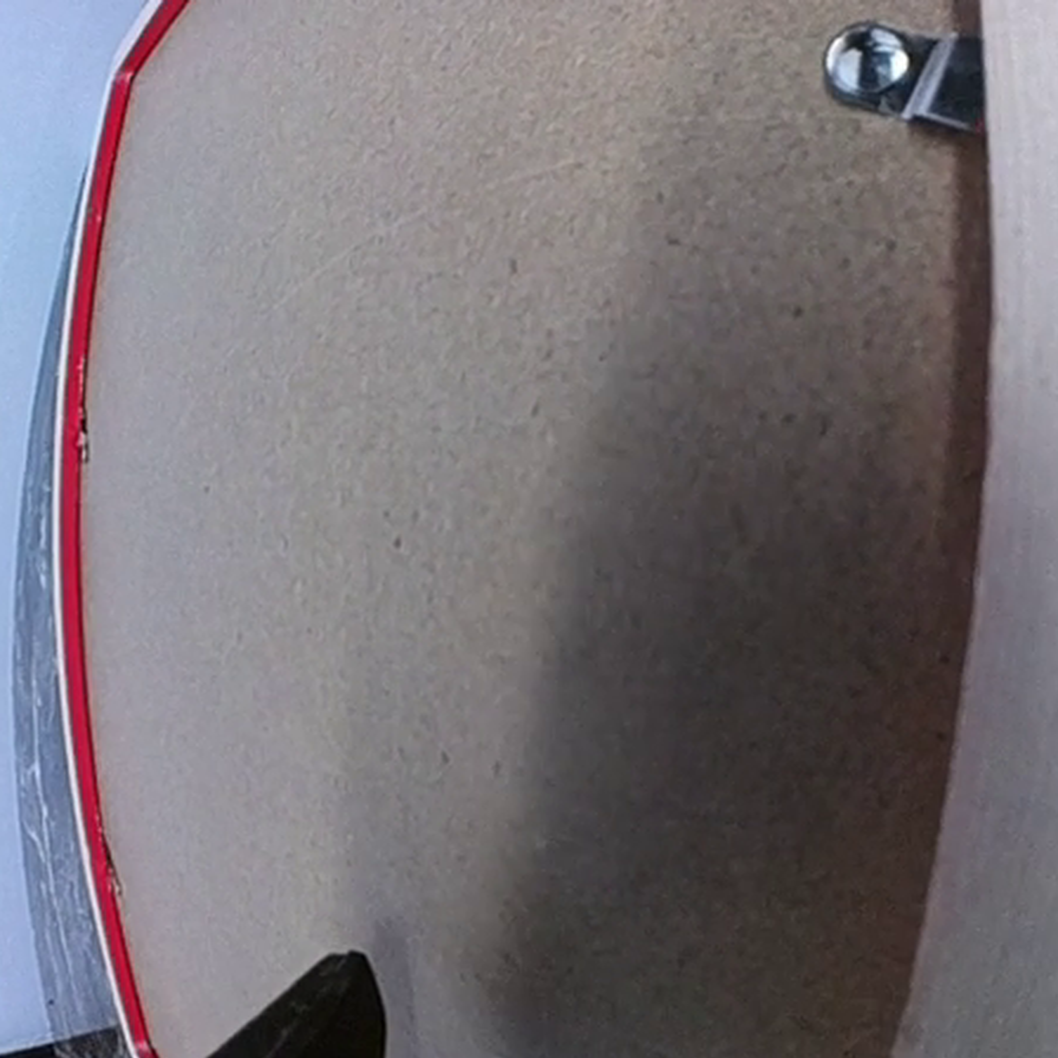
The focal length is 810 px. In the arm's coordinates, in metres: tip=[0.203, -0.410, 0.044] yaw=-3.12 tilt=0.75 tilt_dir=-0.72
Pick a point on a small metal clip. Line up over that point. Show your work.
Small metal clip: pixel (891, 72)
Going straight down, the gripper lands at: (716, 966)
Offset right in the picture ≈ 0.033 m
Offset up in the picture ≈ 0.114 m
Picture right, in the arm's axes = (cos(yaw), sin(yaw)) = (cos(-3.12), sin(-3.12)) = (-1.000, -0.022)
Picture up, in the arm's axes = (-sin(yaw), cos(yaw)) = (0.022, -1.000)
Move = offset right · picture right + offset up · picture up = 0.033 · (-1.000, -0.022) + 0.114 · (0.022, -1.000) = (-0.030, -0.115) m
New position = tip + move = (0.203, -0.410) + (-0.030, -0.115) = (0.173, -0.525) m
Length of the move = √((-0.030)² + (-0.115)²) = 0.119 m
Lined up to begin with (within 0.02 m)? 0.119 ≥ 0.02, so no
